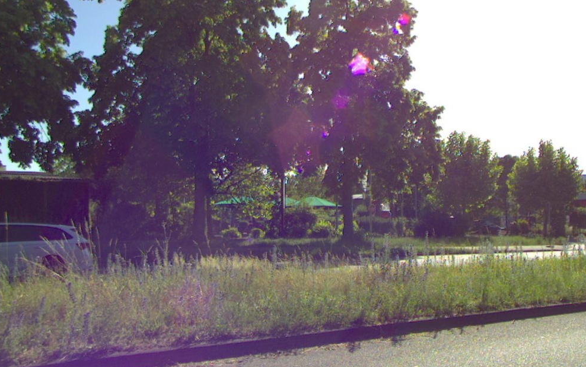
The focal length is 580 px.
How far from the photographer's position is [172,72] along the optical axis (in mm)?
24786

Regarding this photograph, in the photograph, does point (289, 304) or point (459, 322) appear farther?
point (459, 322)

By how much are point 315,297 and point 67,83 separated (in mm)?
20368

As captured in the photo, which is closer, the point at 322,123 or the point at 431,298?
the point at 431,298

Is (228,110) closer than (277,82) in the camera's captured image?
Yes

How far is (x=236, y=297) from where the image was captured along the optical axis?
7027 mm

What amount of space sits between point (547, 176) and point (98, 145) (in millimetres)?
39666

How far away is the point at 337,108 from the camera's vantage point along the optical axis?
99.9ft

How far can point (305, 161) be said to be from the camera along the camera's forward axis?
32073 mm

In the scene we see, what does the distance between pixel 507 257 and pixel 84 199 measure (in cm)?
2776

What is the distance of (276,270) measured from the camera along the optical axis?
9.03m

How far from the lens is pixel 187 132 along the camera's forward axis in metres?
25.4

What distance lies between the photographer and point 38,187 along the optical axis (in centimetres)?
3274

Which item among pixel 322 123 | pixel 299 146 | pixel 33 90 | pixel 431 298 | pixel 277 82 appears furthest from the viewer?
pixel 322 123

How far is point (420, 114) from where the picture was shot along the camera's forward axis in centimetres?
3414

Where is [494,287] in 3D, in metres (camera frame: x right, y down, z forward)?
(3.08, 1.52, 8.99)

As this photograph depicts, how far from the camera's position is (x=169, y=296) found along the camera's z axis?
707 cm

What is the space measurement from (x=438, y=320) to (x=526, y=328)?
108 centimetres

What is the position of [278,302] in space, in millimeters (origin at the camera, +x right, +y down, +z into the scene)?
(-176, 1367, 6938)

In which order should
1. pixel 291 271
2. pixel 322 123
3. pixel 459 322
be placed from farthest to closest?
pixel 322 123
pixel 291 271
pixel 459 322

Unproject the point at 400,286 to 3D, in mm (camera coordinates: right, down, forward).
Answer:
(1482, 1378, 8152)

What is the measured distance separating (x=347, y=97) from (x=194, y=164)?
825 cm

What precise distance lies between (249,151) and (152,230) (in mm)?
8948
